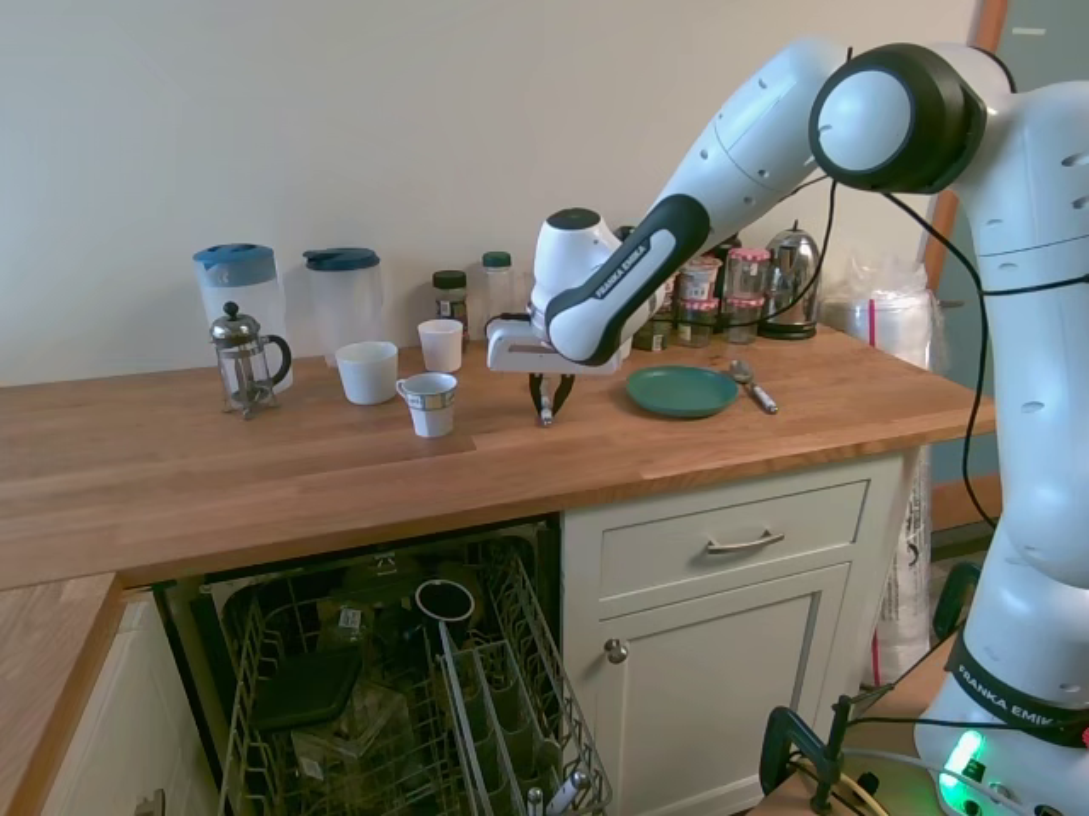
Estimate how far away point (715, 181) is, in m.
0.67
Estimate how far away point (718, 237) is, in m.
0.69
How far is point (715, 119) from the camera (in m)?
0.67
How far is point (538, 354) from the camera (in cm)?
99.2
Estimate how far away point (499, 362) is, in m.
1.00
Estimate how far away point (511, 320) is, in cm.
96.4
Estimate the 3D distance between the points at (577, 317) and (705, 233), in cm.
17.4
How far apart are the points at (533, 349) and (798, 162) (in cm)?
46.2
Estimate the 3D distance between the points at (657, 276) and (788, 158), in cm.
16.6
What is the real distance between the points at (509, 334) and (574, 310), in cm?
20.1
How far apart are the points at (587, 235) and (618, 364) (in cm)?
23.2
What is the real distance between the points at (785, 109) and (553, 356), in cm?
48.1
